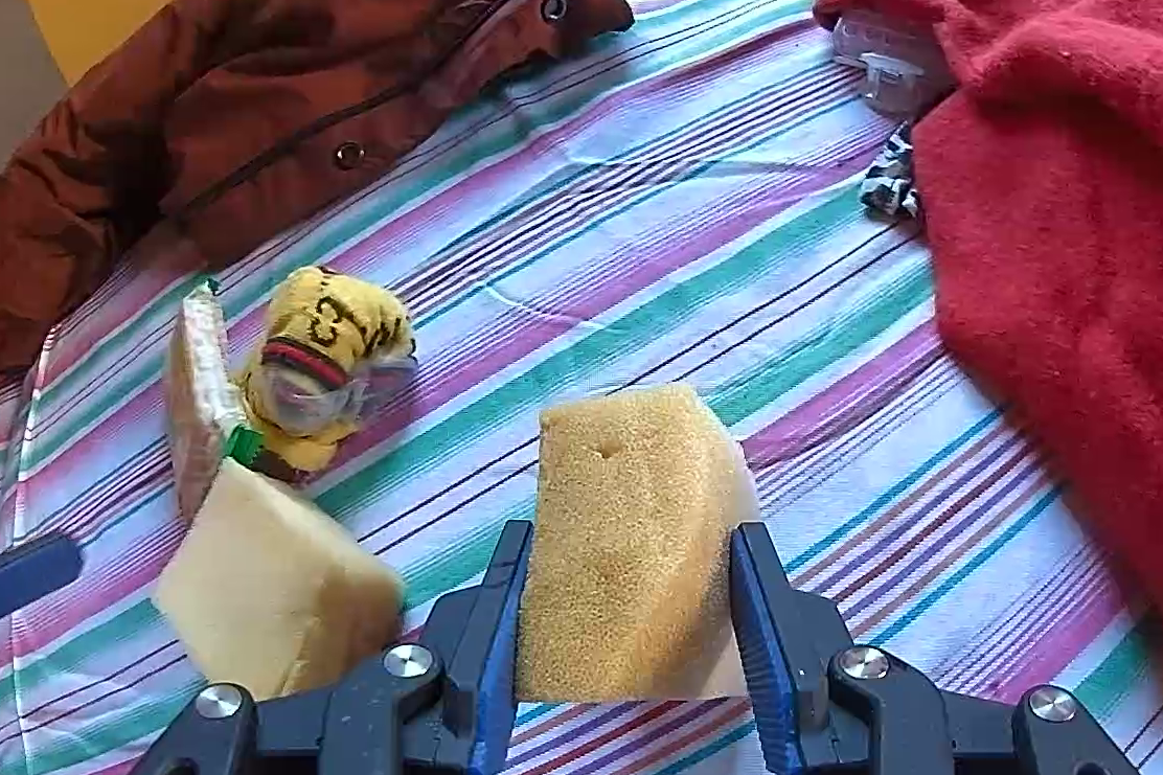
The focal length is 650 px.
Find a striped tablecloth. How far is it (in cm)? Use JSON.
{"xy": [636, 224], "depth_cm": 24.1}
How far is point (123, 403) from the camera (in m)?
0.25
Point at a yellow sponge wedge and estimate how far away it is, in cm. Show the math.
Location: (631, 527)
Edge pixels: (533, 537), (727, 552)
Apparent size = √((727 − 533)² + (552 − 537)²) = 195 px
Physical size ≈ 3.2 cm
Depth = focal length × physical size ÷ apparent size = 650 × 3.2 ÷ 195 = 10.7 cm
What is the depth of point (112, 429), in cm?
24.4
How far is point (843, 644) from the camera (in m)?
0.08
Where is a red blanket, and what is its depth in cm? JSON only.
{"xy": [1159, 140], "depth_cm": 11.6}
